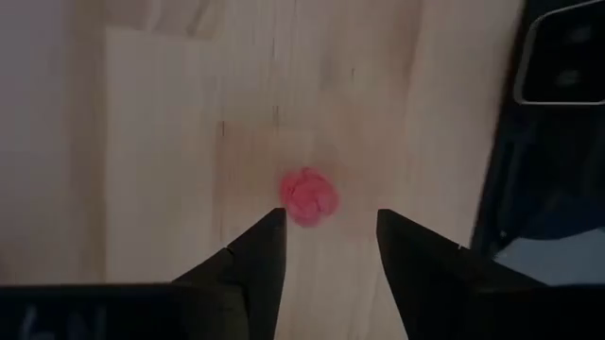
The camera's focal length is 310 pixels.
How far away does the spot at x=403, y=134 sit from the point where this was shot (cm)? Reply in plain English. Looking through the camera, the spot at x=403, y=134 is about 15.7 centimetres away.
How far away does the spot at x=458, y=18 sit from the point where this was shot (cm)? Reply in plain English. Looking through the camera, the spot at x=458, y=18 is about 15.1 centimetres away.
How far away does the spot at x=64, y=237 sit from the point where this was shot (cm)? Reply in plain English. Looking through the camera, the spot at x=64, y=237 is about 13.5 centimetres away.
